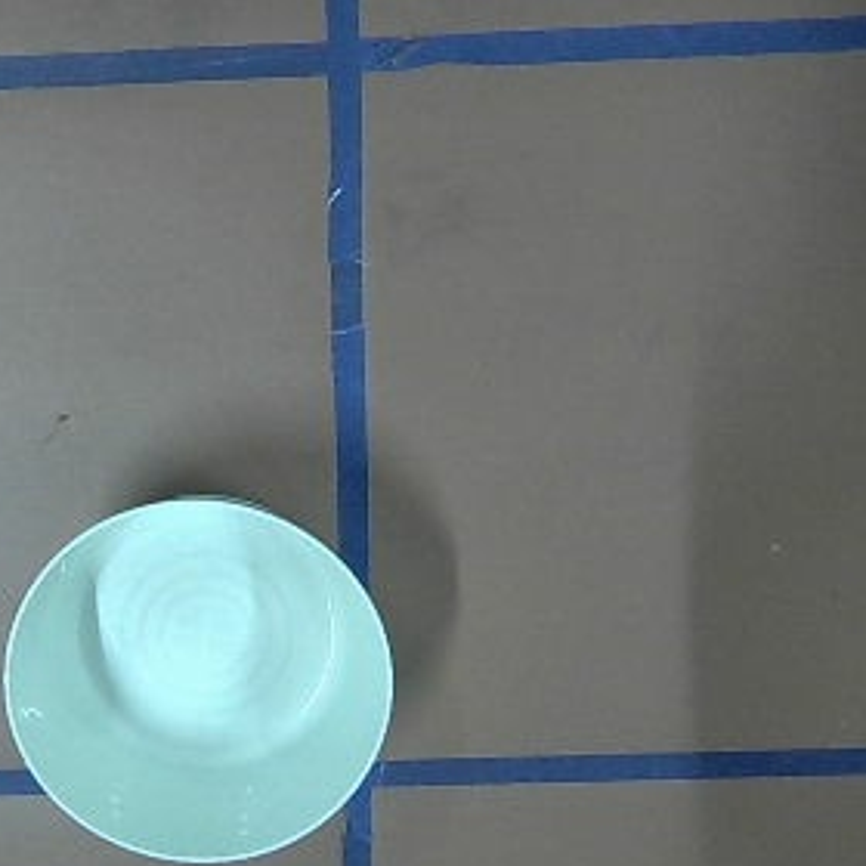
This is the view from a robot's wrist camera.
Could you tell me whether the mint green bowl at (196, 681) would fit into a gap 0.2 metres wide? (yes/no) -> Yes.
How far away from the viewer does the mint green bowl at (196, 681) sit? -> About 19.0 inches.
